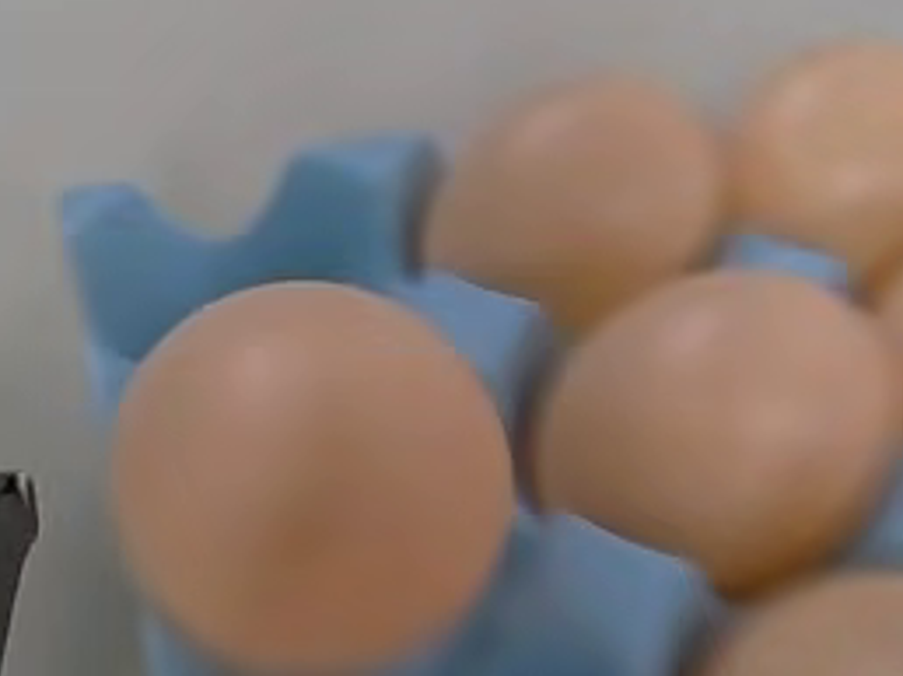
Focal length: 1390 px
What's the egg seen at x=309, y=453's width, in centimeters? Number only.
4.7

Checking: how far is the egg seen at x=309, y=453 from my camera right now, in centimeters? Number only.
14.6

